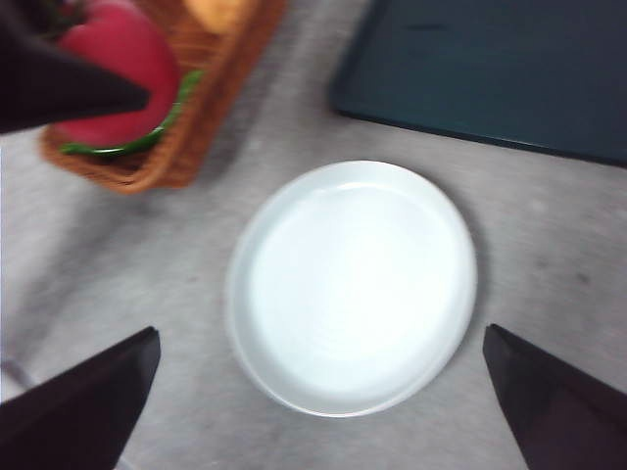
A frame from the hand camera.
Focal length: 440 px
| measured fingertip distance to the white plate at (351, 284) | 0.20 metres |
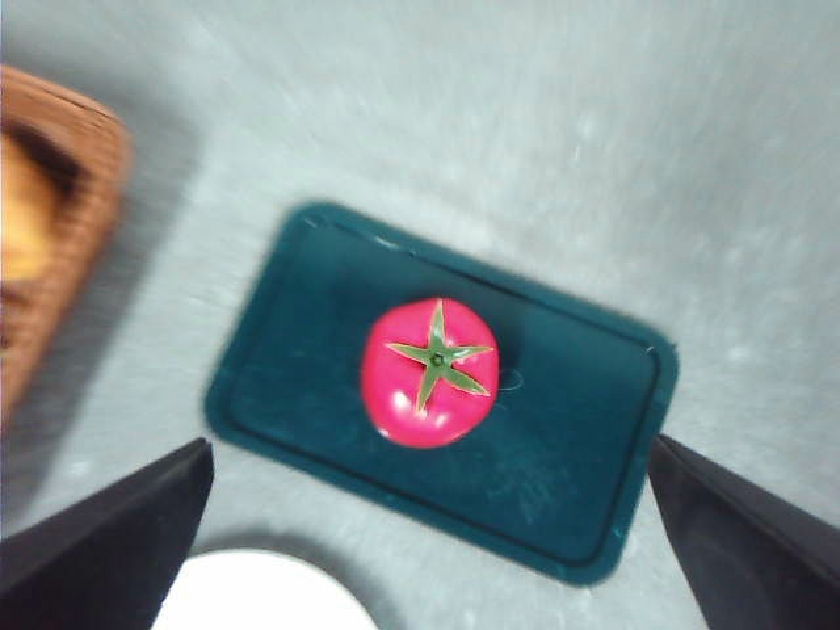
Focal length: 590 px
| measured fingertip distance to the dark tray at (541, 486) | 0.26 metres |
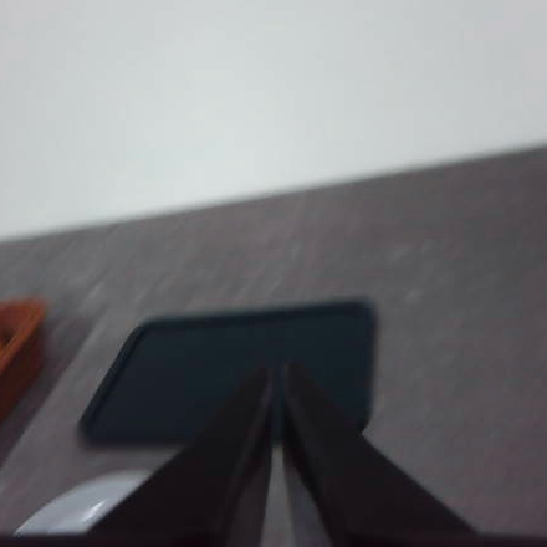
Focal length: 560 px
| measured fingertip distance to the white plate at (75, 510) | 0.39 metres |
